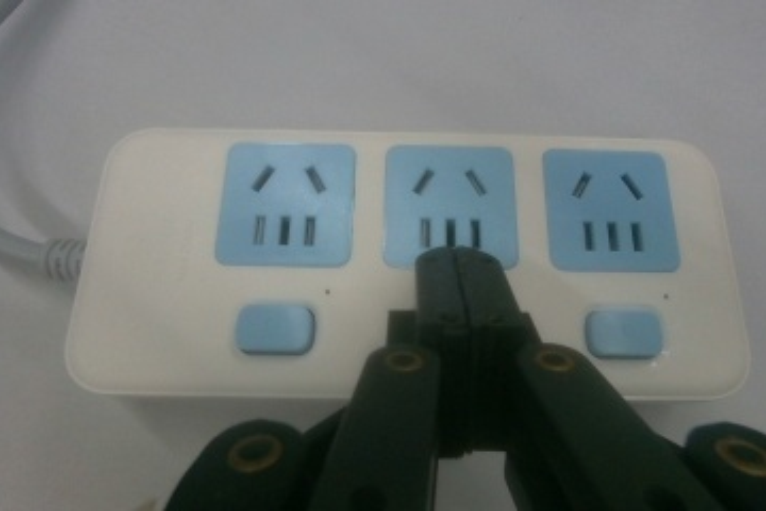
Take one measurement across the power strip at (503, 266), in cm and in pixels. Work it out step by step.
True size ≈ 16.3 cm
Edges: (85, 261), (731, 270)
Size in pixels = √((731 − 85)² + (270 − 261)²) = 646 px
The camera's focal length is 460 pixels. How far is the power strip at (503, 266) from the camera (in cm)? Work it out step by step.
Distance = focal length × true size / size in pixels = 460 × 16.3 / 646 = 11.6 cm
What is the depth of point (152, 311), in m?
0.110
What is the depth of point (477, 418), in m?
0.079
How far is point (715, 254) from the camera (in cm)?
11.9
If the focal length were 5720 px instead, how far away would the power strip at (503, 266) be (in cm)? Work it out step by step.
Distance = focal length × true size / size in pixels = 5720 × 16.3 / 646 = 144.3 cm
